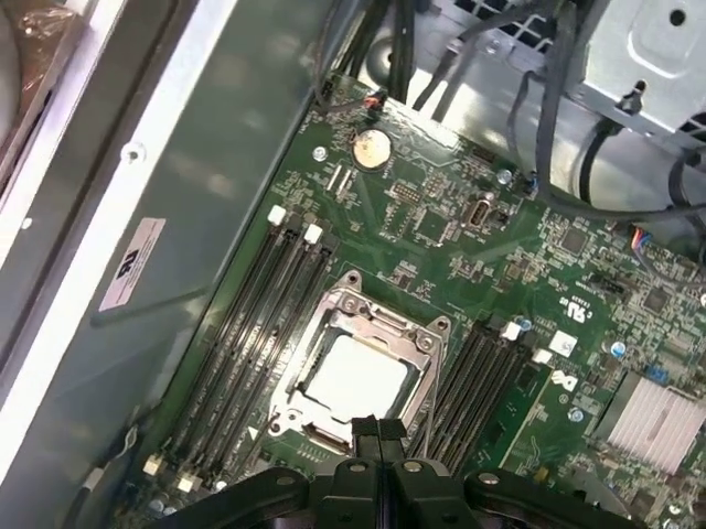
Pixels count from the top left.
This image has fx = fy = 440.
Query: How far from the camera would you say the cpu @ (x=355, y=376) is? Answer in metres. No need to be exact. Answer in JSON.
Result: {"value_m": 0.24}
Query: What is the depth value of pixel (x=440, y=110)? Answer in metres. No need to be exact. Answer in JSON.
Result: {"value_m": 0.25}
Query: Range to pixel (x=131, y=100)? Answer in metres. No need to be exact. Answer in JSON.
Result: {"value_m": 0.09}
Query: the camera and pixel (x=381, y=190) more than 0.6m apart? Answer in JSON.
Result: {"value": false}
